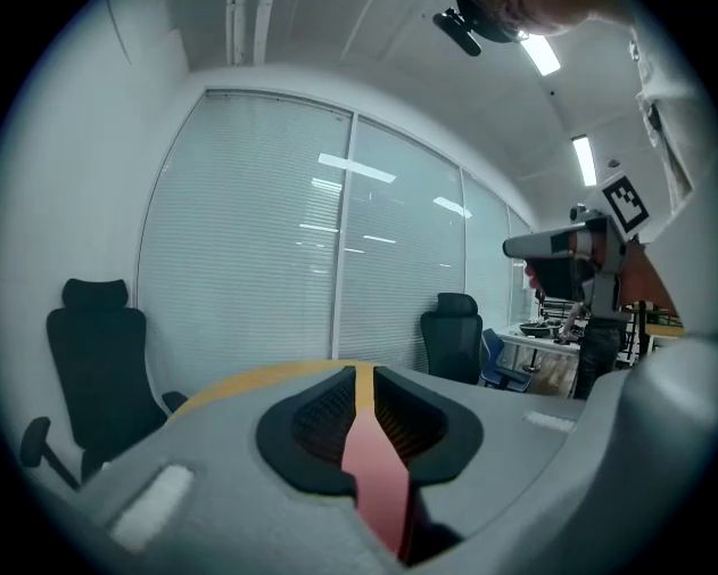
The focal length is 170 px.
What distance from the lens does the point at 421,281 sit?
1.17 m

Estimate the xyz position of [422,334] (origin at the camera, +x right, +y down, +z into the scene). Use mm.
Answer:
(435, 321, 1112)

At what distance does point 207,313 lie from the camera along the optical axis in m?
0.67

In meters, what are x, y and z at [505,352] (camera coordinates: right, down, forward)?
(2.068, 0.927, 1.899)

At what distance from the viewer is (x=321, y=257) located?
896 millimetres

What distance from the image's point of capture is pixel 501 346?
138.6 centimetres

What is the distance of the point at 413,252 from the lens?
44.58 inches

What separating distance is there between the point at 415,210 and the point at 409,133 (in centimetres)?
72.0

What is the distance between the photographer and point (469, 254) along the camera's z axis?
1.39 m

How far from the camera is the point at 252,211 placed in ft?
2.44

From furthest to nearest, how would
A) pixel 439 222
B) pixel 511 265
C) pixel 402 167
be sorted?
pixel 511 265 > pixel 439 222 > pixel 402 167

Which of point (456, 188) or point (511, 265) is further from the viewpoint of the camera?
point (511, 265)

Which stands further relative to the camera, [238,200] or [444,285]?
[444,285]

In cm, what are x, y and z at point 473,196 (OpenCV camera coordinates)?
(118.6, -94.0, 144.6)

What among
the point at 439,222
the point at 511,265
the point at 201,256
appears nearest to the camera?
the point at 201,256

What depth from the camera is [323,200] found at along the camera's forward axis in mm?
888

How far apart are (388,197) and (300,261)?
27.73 inches

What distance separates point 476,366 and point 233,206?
6.100 ft

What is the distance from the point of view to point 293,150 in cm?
80.1

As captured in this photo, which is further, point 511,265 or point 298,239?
point 511,265

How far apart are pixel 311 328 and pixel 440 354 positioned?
0.88m

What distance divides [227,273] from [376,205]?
3.029 feet

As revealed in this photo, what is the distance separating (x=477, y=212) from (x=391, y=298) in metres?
1.36
